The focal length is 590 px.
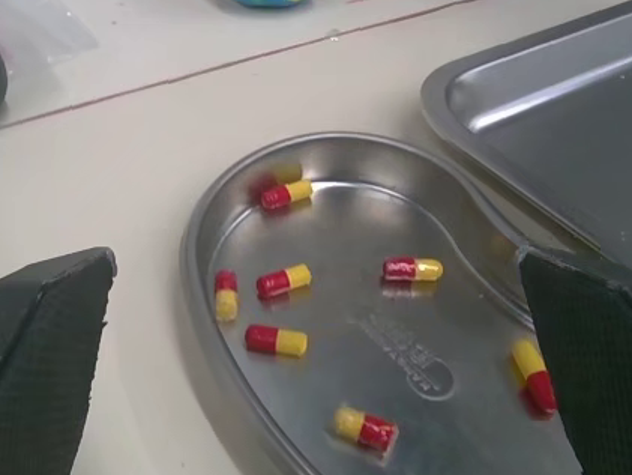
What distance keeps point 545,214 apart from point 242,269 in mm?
109

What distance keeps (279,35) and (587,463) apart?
304mm

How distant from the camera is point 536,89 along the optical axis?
30.7cm

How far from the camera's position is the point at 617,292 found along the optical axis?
0.08 meters

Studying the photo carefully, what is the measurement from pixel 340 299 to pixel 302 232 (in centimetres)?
3.4

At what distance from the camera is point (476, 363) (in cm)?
19.1

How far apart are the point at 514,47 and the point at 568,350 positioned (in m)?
0.24

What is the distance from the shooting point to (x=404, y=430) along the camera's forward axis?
0.569 feet

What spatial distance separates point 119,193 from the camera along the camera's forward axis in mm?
235

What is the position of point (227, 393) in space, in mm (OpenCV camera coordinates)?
(-23, 41, 156)

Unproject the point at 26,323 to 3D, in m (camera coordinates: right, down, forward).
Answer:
(-0.034, 0.010, 0.067)

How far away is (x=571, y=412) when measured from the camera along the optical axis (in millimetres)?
88

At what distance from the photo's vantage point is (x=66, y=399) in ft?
0.26

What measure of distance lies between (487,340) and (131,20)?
28.2cm

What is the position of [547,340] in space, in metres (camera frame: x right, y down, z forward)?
(0.035, 0.016, 0.095)

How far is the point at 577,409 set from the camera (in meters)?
0.09

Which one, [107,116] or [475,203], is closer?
[475,203]

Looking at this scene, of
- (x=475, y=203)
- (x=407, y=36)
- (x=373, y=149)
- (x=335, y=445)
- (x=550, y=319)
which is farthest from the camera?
(x=407, y=36)

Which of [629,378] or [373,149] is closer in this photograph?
[629,378]

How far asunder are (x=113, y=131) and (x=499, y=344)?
0.616ft

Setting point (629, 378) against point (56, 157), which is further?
point (56, 157)

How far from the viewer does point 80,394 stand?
0.08 metres

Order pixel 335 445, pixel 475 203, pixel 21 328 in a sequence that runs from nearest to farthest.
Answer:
pixel 21 328 → pixel 335 445 → pixel 475 203
